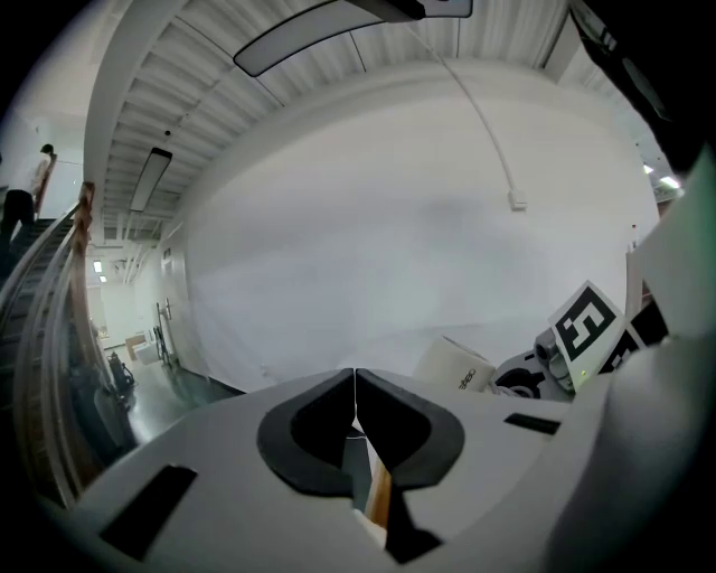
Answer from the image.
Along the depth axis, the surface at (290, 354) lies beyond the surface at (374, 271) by 23 cm.
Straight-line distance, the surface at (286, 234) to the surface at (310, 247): 20 cm.
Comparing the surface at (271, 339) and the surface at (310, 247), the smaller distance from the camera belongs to the surface at (310, 247).
